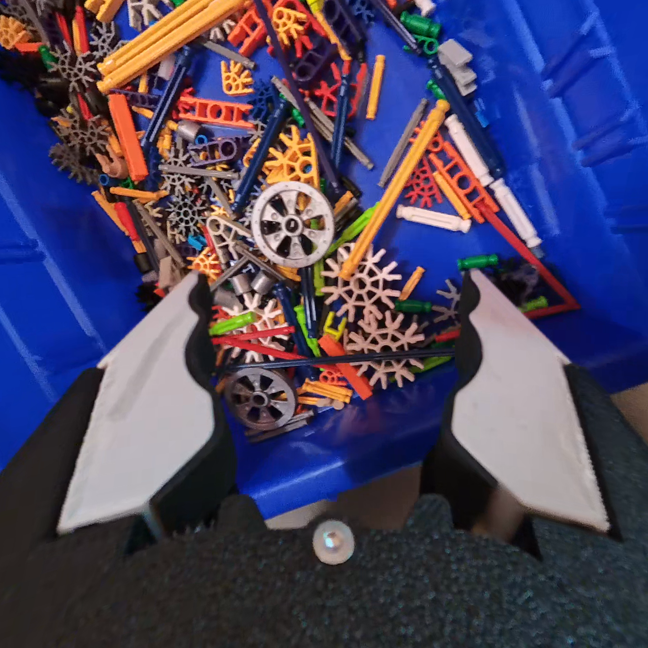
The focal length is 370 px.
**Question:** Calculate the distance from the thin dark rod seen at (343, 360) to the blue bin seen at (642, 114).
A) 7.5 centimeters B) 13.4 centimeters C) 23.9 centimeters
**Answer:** B)

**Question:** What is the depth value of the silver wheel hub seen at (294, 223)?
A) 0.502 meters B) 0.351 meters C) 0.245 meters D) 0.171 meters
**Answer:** D)

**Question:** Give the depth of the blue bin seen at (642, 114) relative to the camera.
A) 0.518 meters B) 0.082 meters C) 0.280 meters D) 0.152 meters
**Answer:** B)

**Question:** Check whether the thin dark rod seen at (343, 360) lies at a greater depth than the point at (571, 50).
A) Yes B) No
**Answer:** A)

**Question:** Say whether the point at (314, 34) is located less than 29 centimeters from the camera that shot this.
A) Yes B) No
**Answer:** A)

